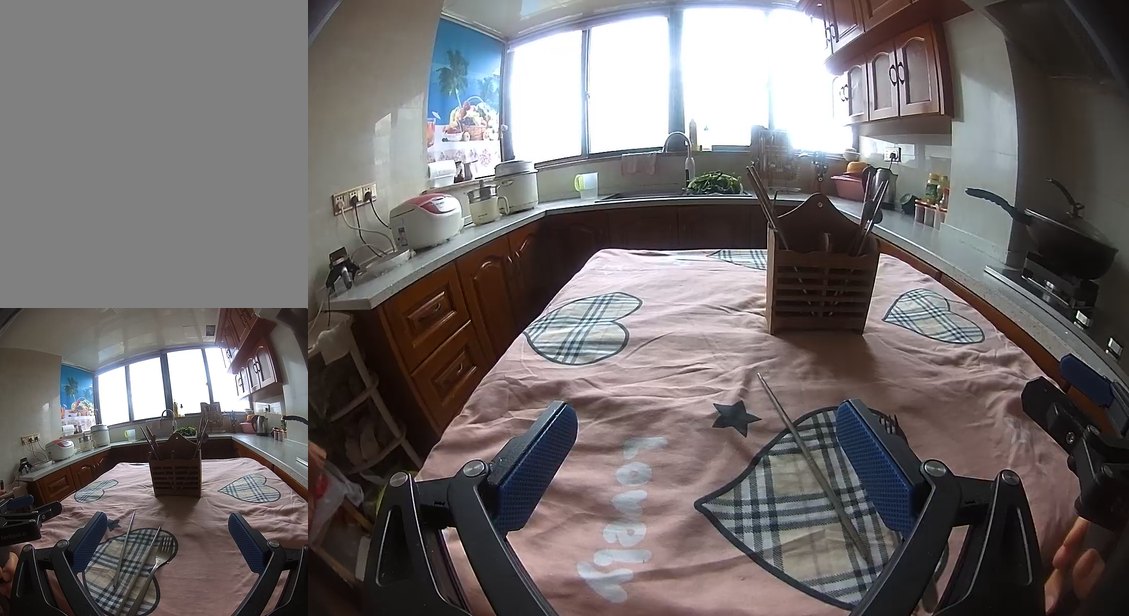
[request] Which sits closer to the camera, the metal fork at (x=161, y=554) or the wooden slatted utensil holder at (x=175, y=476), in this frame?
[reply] the metal fork
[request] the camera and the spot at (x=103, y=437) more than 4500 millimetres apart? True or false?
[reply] false
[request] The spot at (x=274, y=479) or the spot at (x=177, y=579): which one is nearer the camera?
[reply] the spot at (x=177, y=579)
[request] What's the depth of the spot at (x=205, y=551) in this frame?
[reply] 207 millimetres
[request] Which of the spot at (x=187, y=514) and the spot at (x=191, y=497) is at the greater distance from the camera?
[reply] the spot at (x=191, y=497)
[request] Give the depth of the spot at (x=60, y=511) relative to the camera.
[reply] 156 millimetres
